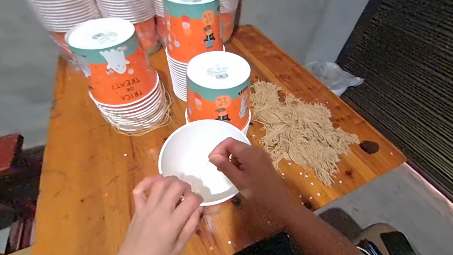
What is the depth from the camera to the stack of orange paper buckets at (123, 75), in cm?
48.7
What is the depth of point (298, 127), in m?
0.546
